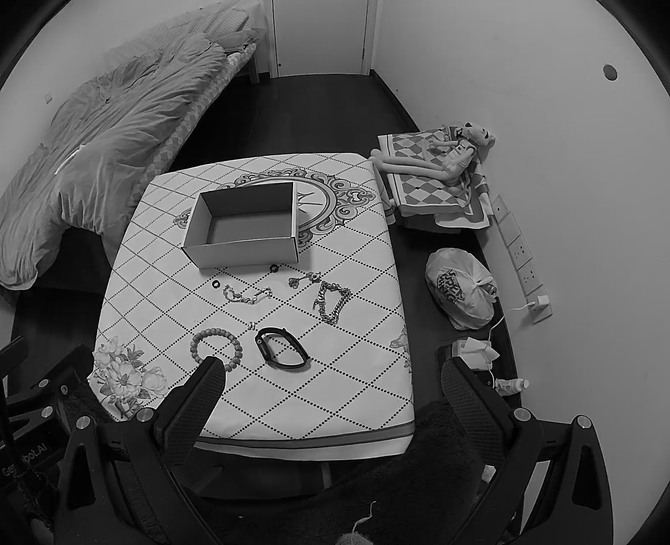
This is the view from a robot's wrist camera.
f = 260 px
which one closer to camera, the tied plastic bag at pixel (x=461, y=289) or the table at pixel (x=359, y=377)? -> the table
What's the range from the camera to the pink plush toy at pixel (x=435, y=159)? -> 88.8 cm
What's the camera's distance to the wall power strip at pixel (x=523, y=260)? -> 64.7 cm
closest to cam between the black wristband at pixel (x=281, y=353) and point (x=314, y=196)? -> the black wristband at pixel (x=281, y=353)
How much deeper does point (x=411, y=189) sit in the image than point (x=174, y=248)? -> 39.3 cm
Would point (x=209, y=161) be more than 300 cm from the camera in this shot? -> no
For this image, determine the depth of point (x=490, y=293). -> 71.1 cm
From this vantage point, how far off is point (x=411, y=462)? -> 27.9 cm
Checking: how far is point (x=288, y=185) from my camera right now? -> 40.8 cm
